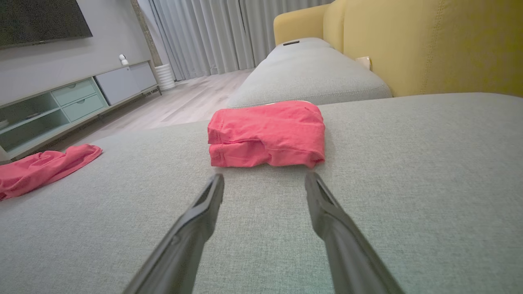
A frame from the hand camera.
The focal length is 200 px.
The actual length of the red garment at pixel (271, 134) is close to 15 cm.
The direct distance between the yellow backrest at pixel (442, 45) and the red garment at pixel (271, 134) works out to 54 cm.
